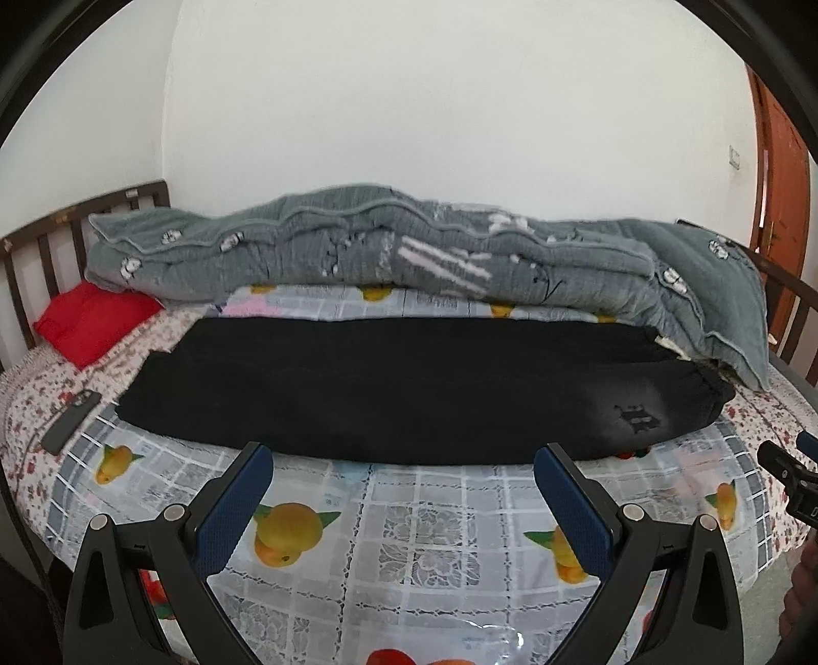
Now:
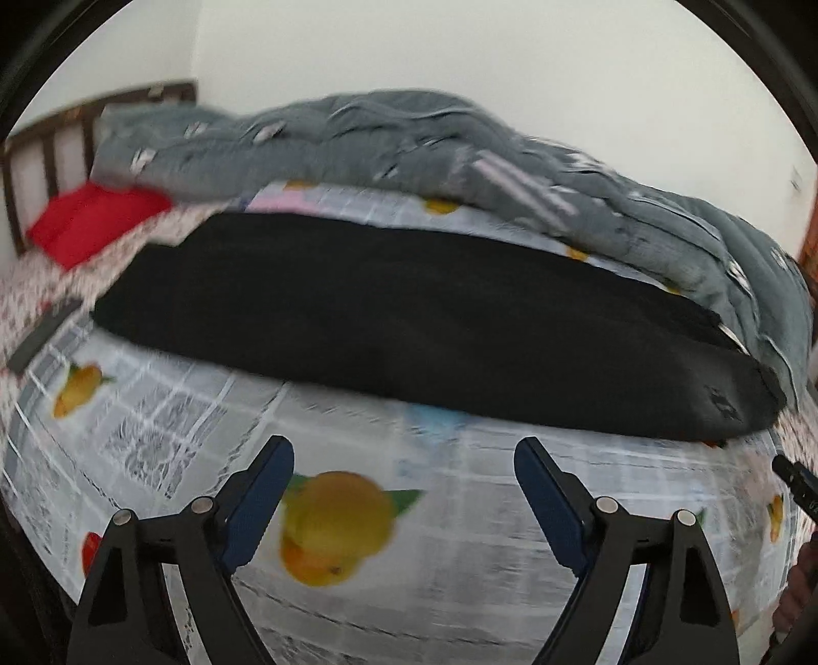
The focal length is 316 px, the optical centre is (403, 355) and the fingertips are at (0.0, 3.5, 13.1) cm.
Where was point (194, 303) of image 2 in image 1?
[192, 401]
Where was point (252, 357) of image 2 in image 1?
[238, 437]
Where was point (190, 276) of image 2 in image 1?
[187, 381]
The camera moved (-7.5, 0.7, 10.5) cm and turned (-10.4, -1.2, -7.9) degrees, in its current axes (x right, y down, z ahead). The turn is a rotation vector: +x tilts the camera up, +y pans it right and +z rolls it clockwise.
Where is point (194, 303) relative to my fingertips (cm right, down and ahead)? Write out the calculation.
In image 1: (192, 401)
Lens distortion: too large to triangulate
Depth by eye ~ 22.7 cm
Right of the camera ~ -18.2 cm
Down from the camera ~ -4.6 cm
Offset = (right, down, depth) - fingertips = (-18.2, -4.6, 22.7) - (0.0, 3.5, 13.1) = (-18.2, -8.1, 9.6) cm
Between the fingers? no
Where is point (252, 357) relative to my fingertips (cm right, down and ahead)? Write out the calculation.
In image 1: (238, 437)
Lens distortion: too large to triangulate
Depth by eye ~ 20.8 cm
Right of the camera ~ -10.9 cm
Down from the camera ~ 0.2 cm
Offset = (right, down, depth) - fingertips = (-10.9, 0.2, 20.8) - (0.0, 3.5, 13.1) = (-10.9, -3.3, 7.7) cm
Between the fingers? no
